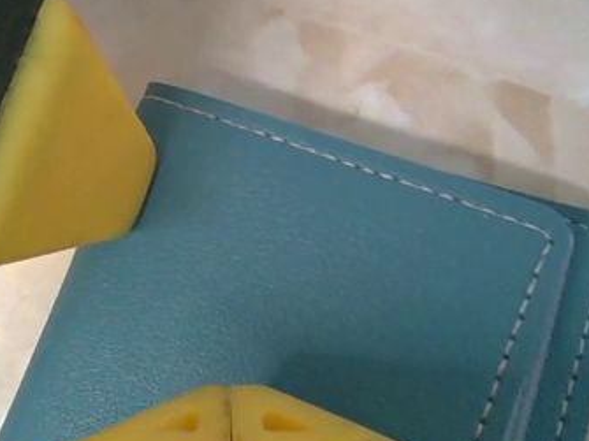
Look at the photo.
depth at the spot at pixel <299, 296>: 4.1 inches
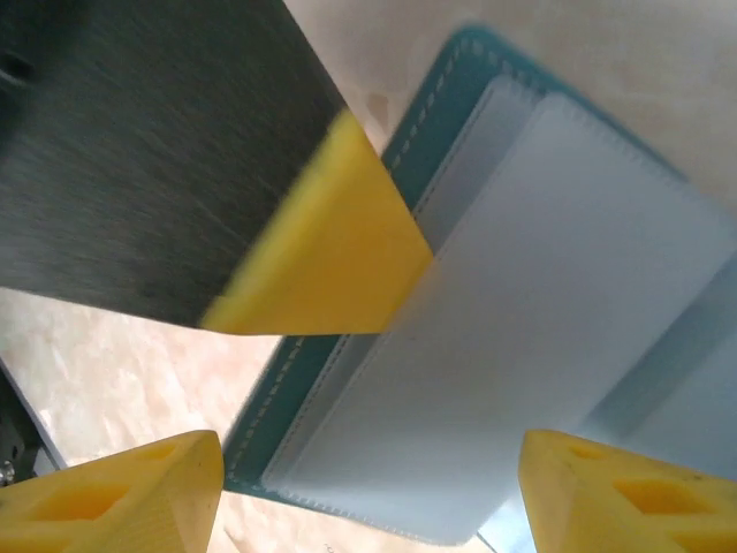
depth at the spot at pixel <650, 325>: 3.6 inches
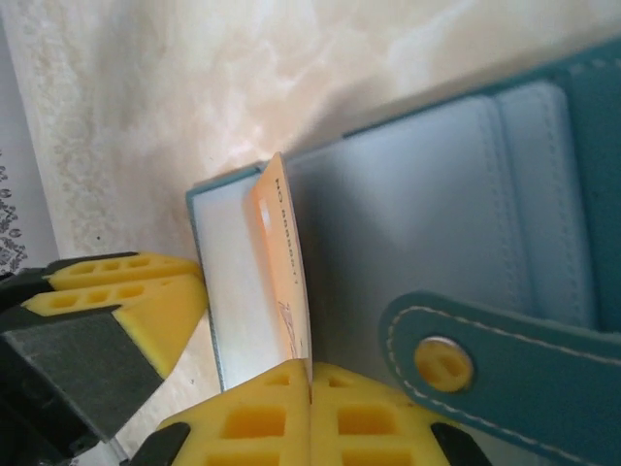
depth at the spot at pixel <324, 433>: 2.4 inches
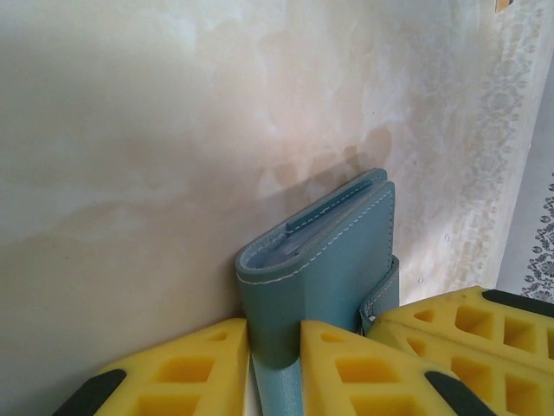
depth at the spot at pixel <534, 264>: 25.1 inches
